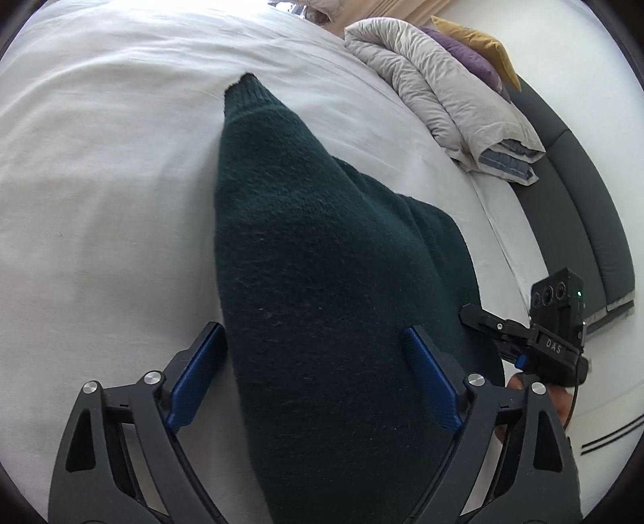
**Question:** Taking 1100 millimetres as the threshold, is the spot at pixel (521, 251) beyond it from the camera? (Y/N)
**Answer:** N

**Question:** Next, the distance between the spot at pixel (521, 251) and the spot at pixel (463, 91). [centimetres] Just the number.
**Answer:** 56.5

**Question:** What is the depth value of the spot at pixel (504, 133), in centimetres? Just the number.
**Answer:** 49.7

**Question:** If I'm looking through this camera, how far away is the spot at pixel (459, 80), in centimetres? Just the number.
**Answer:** 55.7

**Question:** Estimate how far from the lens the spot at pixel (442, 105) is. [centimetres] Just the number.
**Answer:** 64.0

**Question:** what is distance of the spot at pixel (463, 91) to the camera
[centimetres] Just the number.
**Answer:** 56.3

